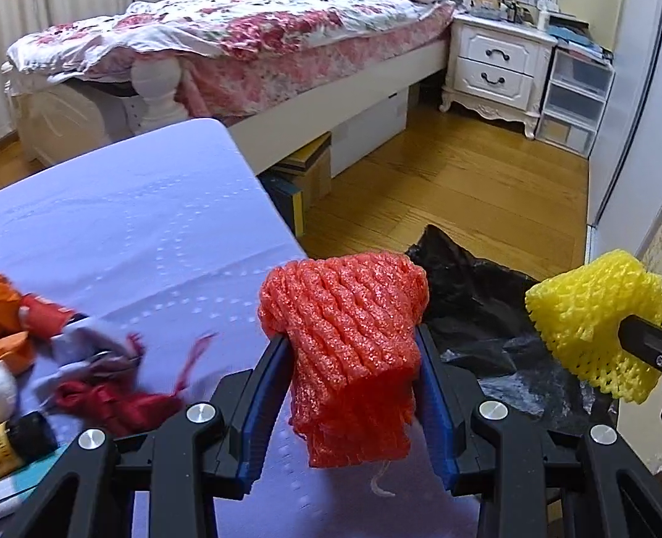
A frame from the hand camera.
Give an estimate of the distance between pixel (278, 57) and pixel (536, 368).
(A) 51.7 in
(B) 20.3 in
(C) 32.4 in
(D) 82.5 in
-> (C) 32.4 in
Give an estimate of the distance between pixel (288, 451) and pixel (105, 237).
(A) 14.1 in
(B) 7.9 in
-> (B) 7.9 in
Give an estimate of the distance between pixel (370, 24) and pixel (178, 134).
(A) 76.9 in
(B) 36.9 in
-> (B) 36.9 in
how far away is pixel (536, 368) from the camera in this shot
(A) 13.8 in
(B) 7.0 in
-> (A) 13.8 in
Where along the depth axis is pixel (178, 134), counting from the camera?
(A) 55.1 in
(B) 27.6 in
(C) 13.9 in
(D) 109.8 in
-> (C) 13.9 in
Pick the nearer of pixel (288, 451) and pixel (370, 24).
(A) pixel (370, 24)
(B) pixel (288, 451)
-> (B) pixel (288, 451)
